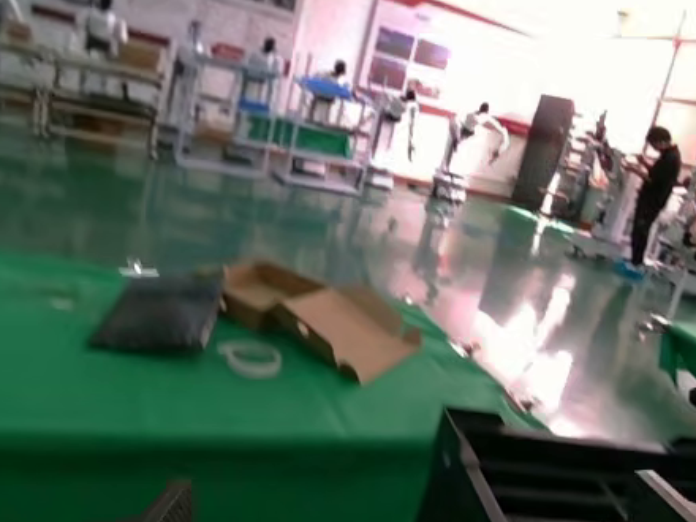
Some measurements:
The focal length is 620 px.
Tell me how far into the scene the surface at <522, 413> sits, measured from the camera. Round it. Don't use digits. Three feet.
Between the surface at <644, 274> and the surface at <413, 203>, which is nearer the lens? The surface at <644, 274>.
Is the surface at <133, 87> nearer the camera than the surface at <633, 71> is? Yes or no? Yes.
Depth estimate for the surface at <19, 90>, please. Round it. Don't use digits. Twenty-one feet.
